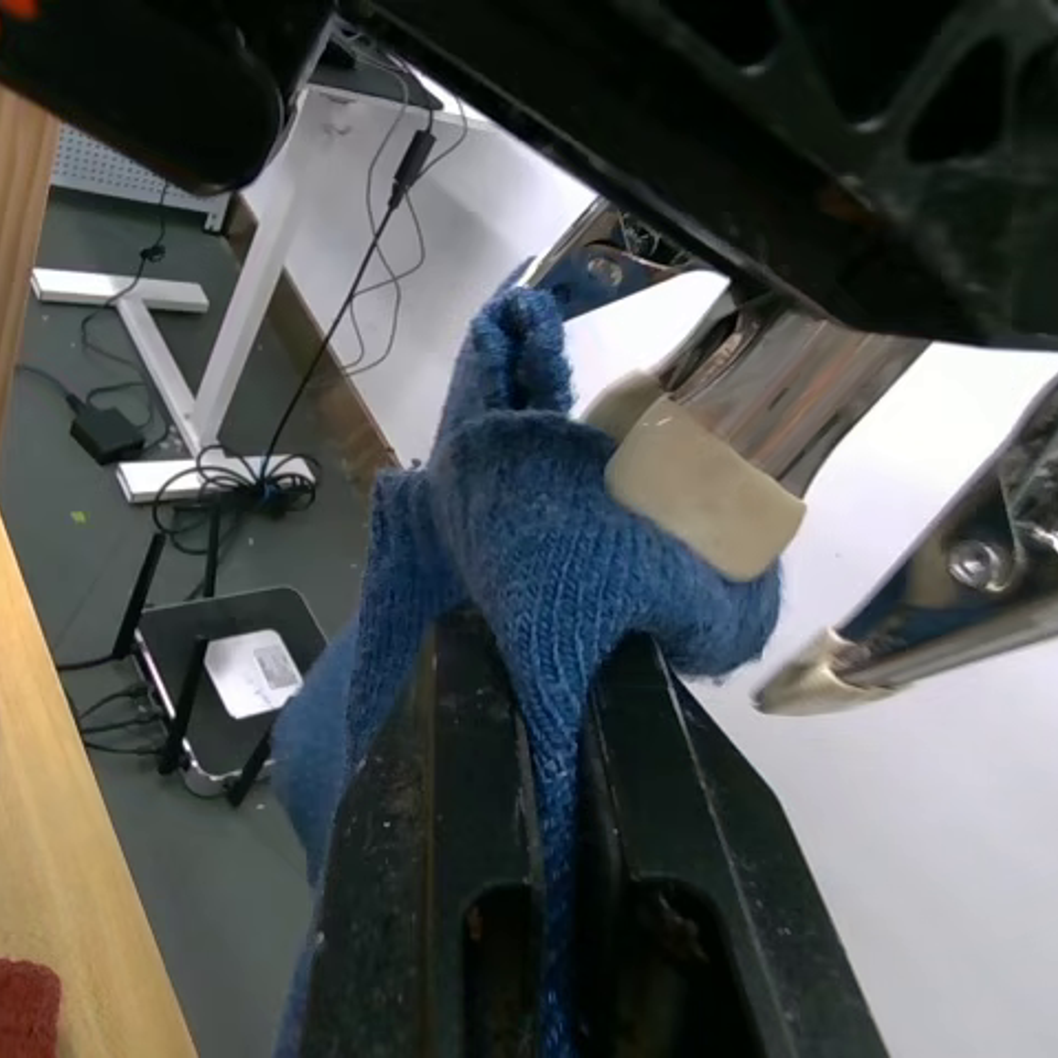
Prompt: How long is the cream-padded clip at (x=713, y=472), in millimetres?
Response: Around 20 mm long.

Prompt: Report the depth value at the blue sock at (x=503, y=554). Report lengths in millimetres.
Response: Roughly 80 mm.

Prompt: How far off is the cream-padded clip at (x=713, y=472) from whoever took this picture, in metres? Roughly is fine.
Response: 0.09 m, roughly.

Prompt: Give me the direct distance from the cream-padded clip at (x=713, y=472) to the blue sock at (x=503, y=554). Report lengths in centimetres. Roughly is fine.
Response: 2 cm

